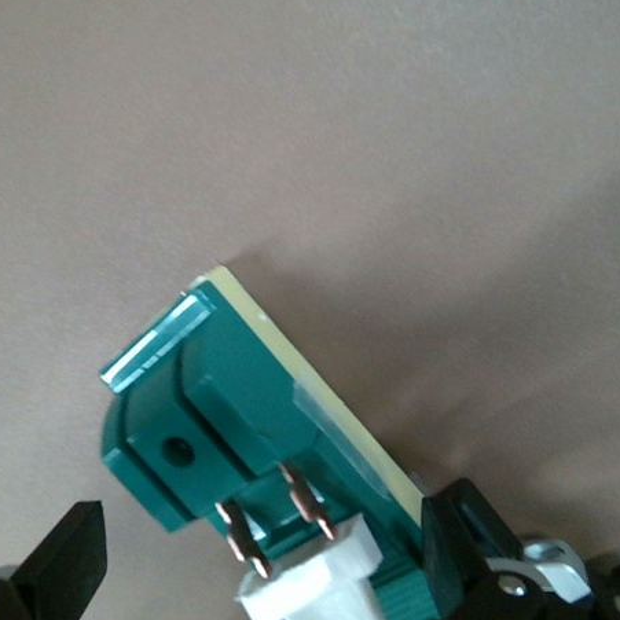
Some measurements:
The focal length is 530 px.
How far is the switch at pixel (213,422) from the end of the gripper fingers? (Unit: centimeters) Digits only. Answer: 5.0
